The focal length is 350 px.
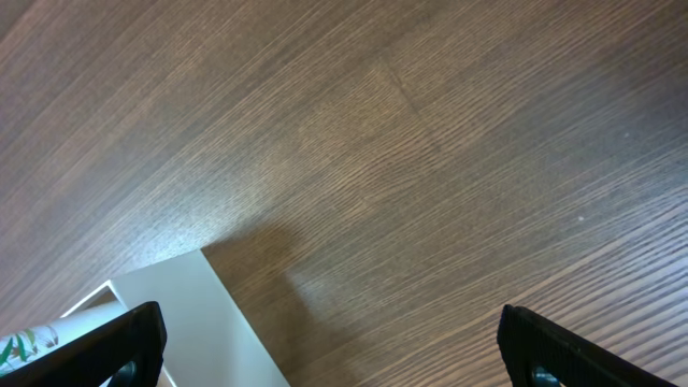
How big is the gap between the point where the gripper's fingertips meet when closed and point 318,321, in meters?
0.234

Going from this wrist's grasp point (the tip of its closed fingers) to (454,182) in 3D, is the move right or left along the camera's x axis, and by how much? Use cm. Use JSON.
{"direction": "right", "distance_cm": 9.2}

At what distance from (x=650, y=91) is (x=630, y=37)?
4.2 cm

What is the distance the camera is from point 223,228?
1.080 ft

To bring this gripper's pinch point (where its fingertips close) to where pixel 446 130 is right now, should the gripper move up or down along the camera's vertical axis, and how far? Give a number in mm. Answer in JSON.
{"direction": "up", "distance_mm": 85}

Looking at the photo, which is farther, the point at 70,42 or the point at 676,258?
the point at 70,42

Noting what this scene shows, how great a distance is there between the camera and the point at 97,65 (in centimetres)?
35.1

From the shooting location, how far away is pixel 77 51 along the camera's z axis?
35.5cm

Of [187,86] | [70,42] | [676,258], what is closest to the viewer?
[676,258]

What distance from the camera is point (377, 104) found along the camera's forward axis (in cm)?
29.3

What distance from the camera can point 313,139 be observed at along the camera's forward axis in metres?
0.306

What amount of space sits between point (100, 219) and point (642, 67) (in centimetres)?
49.6

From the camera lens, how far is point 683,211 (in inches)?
9.81

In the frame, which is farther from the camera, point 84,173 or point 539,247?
point 84,173

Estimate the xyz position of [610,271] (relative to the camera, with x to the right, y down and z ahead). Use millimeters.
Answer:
(203, 60, 261)

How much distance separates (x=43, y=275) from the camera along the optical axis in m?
0.380

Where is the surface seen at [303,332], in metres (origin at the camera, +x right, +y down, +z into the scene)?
(-0.034, 0.128, 0.316)

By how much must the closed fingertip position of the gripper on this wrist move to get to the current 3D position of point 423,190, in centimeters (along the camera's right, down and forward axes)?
(6.8, -3.6, 19.3)

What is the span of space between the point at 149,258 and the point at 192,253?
56 millimetres

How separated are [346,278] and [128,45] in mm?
311

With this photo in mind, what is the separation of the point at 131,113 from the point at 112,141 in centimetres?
3.6

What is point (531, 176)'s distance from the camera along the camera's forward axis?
0.270 metres

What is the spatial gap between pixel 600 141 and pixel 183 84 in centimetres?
35.8

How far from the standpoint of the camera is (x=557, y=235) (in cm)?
26.8

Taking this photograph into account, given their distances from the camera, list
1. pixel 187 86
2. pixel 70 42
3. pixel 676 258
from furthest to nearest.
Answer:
pixel 70 42
pixel 187 86
pixel 676 258

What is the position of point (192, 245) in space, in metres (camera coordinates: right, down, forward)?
(-0.143, 0.052, 0.337)
